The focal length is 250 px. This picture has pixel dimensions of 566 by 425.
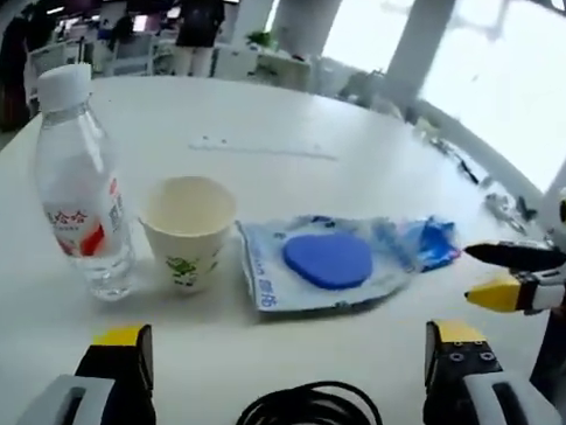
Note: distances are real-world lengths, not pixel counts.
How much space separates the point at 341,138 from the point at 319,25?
4481mm

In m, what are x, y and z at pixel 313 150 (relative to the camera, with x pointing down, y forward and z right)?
(-0.131, 0.507, 0.064)

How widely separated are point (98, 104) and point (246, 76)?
2.735 metres

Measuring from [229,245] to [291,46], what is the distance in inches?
215.87

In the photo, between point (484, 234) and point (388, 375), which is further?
point (484, 234)

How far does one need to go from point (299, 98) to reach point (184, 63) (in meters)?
2.001

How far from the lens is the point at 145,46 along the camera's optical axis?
1780 mm

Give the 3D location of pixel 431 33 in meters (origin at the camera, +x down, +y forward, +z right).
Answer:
(-2.100, 1.918, 1.719)

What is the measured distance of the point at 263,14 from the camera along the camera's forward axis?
404.0 cm

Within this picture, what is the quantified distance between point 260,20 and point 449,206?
553.5 cm

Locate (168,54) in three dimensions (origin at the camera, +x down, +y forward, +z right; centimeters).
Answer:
(-183.3, 220.0, -130.2)

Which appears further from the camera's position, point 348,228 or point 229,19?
point 229,19

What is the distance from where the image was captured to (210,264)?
18.0 cm

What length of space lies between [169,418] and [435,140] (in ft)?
4.973

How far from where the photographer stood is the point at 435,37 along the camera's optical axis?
1.891 m

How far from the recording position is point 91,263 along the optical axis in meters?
0.129

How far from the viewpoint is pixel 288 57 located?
2.834 m

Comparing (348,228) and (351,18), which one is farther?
(351,18)

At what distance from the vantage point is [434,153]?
3.076ft

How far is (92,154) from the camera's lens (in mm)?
105

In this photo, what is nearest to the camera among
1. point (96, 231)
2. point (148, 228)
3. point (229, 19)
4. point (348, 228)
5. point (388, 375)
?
point (96, 231)

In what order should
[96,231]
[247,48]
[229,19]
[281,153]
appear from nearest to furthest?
[96,231] → [281,153] → [247,48] → [229,19]

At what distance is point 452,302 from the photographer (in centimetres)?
27.1
